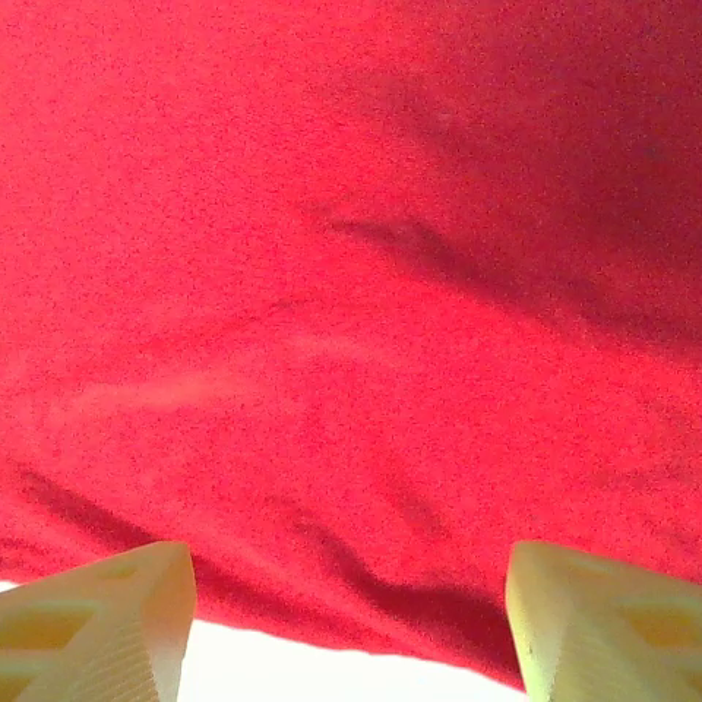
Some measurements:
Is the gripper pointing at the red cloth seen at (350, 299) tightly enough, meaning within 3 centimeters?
Yes
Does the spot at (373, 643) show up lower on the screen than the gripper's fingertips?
Yes
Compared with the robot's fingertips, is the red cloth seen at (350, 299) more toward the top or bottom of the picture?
Top
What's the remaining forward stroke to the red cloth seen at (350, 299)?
About 9.2 centimeters
